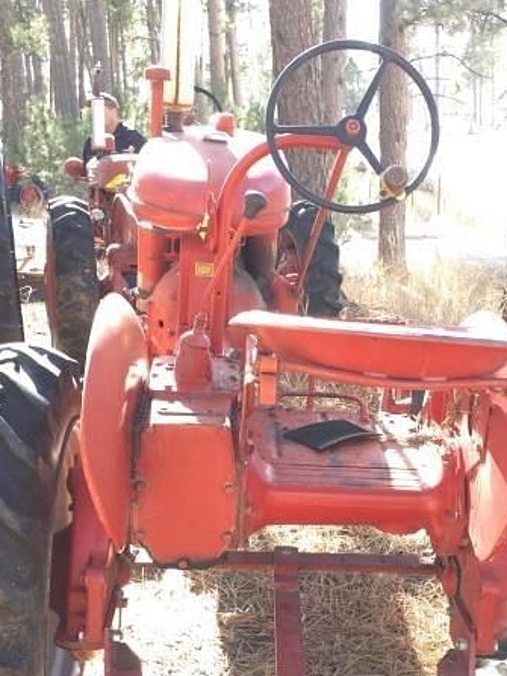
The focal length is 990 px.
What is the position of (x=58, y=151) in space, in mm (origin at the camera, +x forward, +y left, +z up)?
(19573, 3710, 3534)

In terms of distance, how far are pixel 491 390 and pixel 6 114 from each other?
19.4 metres

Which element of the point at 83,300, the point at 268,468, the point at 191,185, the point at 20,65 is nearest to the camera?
the point at 268,468

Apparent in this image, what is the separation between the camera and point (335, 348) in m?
2.00

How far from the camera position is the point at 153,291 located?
408cm

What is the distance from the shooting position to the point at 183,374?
2662 millimetres

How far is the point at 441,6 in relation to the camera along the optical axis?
38.9 ft

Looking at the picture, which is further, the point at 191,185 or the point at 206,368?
the point at 191,185

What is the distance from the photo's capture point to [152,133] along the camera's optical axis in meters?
4.48

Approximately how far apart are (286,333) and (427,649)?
1.81 m

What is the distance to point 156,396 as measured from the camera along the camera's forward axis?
2570 mm

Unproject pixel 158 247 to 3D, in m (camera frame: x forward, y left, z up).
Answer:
(4.07, 0.38, 0.36)

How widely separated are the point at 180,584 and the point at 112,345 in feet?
5.52

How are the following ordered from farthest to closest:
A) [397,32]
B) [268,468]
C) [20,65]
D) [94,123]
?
[20,65] → [397,32] → [94,123] → [268,468]

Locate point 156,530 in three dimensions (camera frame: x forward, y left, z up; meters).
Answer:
(2.44, 0.24, -0.47)

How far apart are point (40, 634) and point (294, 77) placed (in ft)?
18.9

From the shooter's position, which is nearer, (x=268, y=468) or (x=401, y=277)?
(x=268, y=468)

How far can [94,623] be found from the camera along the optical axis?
2411 millimetres

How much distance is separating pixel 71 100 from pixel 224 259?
991 inches

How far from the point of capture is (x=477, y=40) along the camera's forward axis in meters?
13.2

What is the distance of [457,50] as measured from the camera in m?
60.8

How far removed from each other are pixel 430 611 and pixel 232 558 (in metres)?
1.03

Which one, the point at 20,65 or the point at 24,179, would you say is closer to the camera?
the point at 24,179
